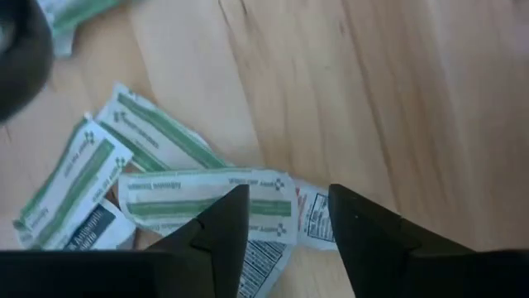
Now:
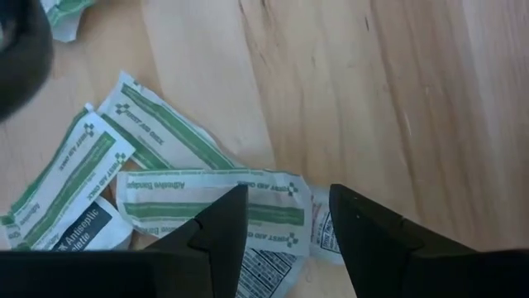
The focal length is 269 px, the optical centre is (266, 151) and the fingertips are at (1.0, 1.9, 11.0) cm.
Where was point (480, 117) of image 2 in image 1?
[449, 112]
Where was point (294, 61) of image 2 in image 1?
[276, 65]
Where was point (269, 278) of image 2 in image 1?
[261, 265]
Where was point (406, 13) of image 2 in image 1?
[377, 17]
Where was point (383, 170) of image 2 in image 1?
[362, 163]
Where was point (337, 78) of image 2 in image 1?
[316, 79]
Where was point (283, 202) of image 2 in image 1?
[271, 196]
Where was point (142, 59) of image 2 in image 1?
[135, 70]
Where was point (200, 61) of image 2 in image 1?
[190, 69]
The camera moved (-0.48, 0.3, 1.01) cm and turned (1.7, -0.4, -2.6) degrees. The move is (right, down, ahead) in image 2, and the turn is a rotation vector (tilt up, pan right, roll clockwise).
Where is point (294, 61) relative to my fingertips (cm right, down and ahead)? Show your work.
Match in image 1: (276, 65)
Lens distortion: small
Without the rotation = (276, 65) rotated by (-1.7, 0.4, 2.6) degrees = (281, 74)
Shift in x = 281 − 294 = -13 px
Pixels from centre = 281 − 266 = 15 px
Depth = (focal length × move right − pixels from centre × move ahead) / shift = (269 × (-0.48) − 15 × 1.01) / (-13) = (-129.12 − 15.15) / (-13) = -144.27 / (-13) = 11.1 cm
Right of the camera = (x − centre x) × depth / focal length = (294 − 266) × 11.1 / 269 = 1.2 cm
Down from the camera = (y − centre y) × depth / focal length = (61 − 151) × 11.1 / 269 = -3.7 cm
Offset = (right, down, depth) − fingertips = (1.2, -3.7, 11.1) − (1.0, 1.9, 11.0) = (0.2, -5.6, 0.1) cm
Between the fingers? no
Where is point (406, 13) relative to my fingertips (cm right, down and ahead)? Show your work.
Match in image 1: (377, 17)
Lens distortion: small
Without the rotation = (377, 17) rotated by (-1.7, 0.4, 2.6) degrees = (383, 32)
Shift in x = 383 − 406 = -23 px
Pixels from centre = 383 − 266 = 117 px
Depth = (focal length × move right − pixels from centre × move ahead) / shift = (269 × (-0.48) − 117 × 1.01) / (-23) = (-129.12 − 118.17) / (-23) = -247.29 / (-23) = 10.8 cm
Right of the camera = (x − centre x) × depth / focal length = (406 − 266) × 10.8 / 269 = 5.6 cm
Down from the camera = (y − centre y) × depth / focal length = (13 − 151) × 10.8 / 269 = -5.5 cm
Offset = (right, down, depth) − fingertips = (5.6, -5.5, 10.8) − (1.0, 1.9, 11.0) = (4.6, -7.4, -0.2) cm
Between the fingers? no
